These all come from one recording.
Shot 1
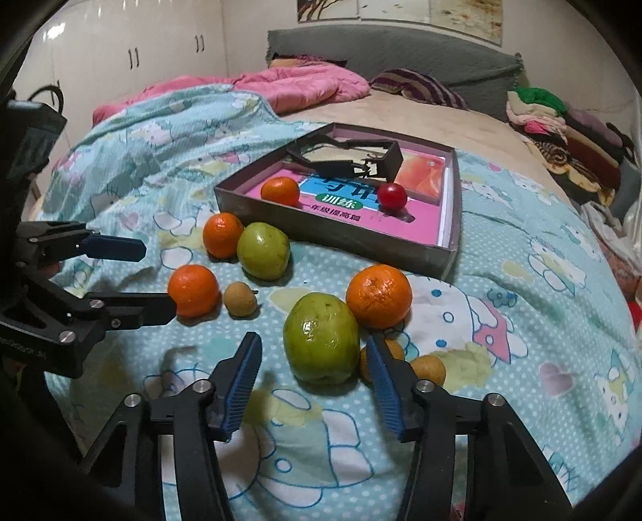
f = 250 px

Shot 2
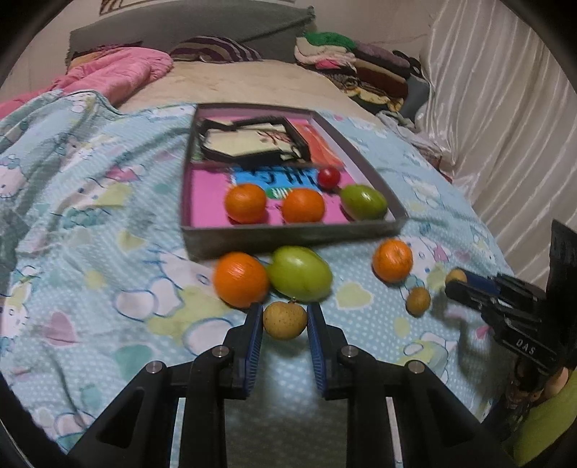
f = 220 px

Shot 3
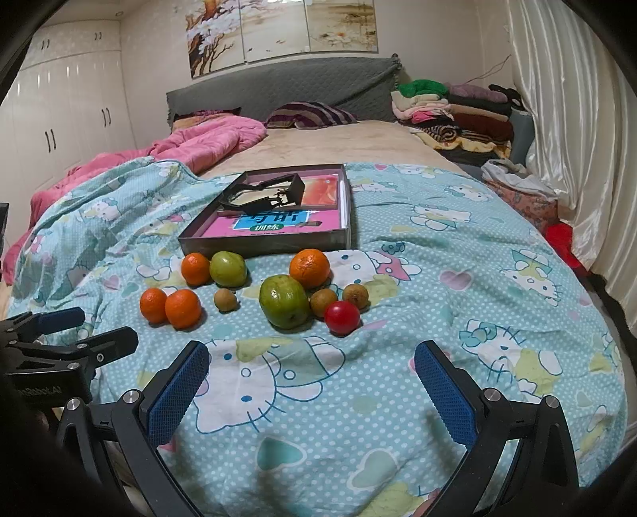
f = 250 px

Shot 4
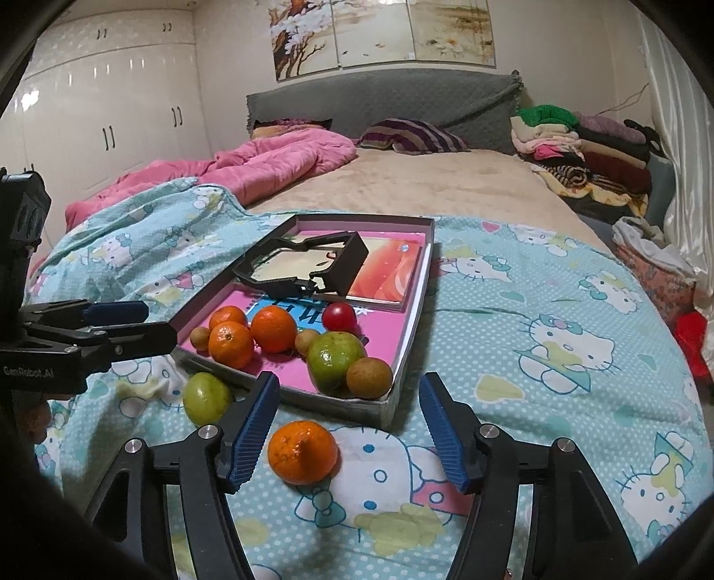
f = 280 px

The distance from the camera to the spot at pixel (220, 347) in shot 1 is 14.2 centimetres.
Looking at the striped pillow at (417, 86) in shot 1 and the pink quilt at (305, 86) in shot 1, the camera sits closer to the pink quilt.
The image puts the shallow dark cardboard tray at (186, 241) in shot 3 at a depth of 29.1 centimetres.
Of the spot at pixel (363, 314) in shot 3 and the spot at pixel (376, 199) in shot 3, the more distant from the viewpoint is the spot at pixel (376, 199) in shot 3.
